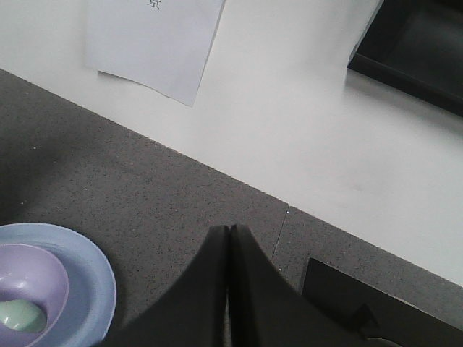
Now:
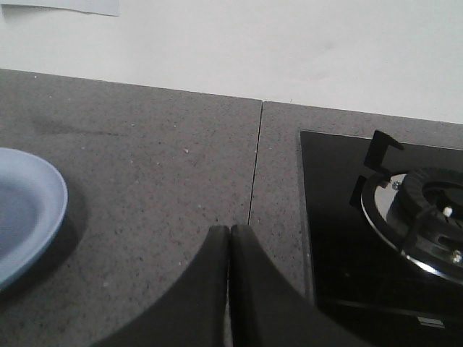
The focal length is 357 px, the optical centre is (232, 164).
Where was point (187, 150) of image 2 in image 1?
hidden
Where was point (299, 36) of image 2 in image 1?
[335, 170]
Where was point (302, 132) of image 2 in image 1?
[310, 258]
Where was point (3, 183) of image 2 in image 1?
[73, 264]
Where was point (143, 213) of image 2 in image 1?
hidden
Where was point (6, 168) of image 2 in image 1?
[77, 249]
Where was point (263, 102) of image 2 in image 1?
[289, 207]
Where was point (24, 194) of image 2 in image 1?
[86, 281]
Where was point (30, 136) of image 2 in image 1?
[97, 205]
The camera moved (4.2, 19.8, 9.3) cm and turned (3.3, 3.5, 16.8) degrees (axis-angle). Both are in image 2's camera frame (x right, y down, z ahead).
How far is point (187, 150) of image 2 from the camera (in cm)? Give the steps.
Same point in image 1: hidden, so can't triangulate
Depth by eye ≈ 45.3 cm
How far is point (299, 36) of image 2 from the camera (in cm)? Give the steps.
Same point in image 1: (335, 170)
Lens distortion: small
Without the rotation = (335, 170) rotated by (-3.3, -3.5, -16.8) degrees = (312, 164)
Disparity in y = 164 - 36 = 128 px
Pixels from centre = 164 - 164 = 0 px
Depth = (focal length * move down - pixels from centre * move ahead) / disparity = (357 * 19.8 - 0 * 9.3) / 128 = (7068.6 - 0) / 128 = 7068.6 / 128 = 55.2 cm
